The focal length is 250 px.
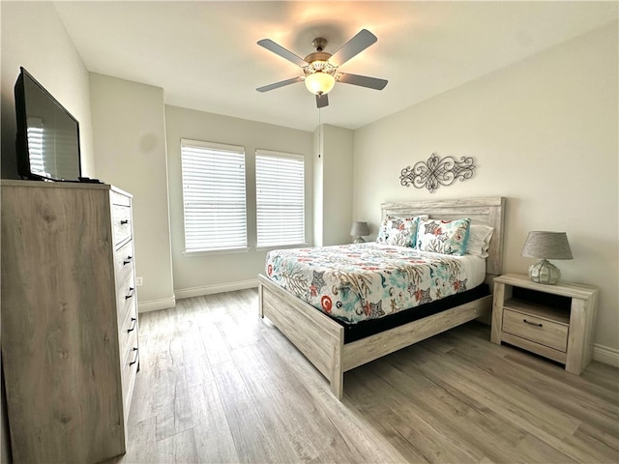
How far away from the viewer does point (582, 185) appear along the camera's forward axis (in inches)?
82.0

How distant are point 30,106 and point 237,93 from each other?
87.9 inches

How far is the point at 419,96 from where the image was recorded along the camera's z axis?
3141 mm

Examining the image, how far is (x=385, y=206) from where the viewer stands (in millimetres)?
3807

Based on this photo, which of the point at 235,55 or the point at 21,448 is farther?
the point at 235,55

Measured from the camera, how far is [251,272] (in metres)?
4.04

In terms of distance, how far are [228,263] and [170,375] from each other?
2077 mm

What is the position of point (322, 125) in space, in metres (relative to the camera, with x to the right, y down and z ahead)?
(0.22, -1.80, 4.14)

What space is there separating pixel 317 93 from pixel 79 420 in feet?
8.47

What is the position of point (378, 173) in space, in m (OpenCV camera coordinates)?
(1.13, -0.96, 4.03)

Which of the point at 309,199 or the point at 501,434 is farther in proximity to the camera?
the point at 309,199

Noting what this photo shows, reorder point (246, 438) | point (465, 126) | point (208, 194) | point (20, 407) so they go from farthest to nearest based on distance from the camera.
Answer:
point (208, 194) > point (465, 126) > point (246, 438) > point (20, 407)

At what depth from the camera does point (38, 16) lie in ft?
5.15

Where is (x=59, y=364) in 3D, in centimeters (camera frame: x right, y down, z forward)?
(-111, 59, 109)

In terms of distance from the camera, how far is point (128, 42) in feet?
6.95

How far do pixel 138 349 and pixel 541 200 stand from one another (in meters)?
3.81

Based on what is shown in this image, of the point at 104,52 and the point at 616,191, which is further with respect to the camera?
the point at 104,52

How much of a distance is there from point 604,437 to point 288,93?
149 inches

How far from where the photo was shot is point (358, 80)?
216 cm

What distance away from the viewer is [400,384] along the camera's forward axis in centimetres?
178

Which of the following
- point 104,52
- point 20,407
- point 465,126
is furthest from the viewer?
point 465,126

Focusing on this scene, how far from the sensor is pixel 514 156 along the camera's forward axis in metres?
2.49

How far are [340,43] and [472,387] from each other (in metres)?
2.90
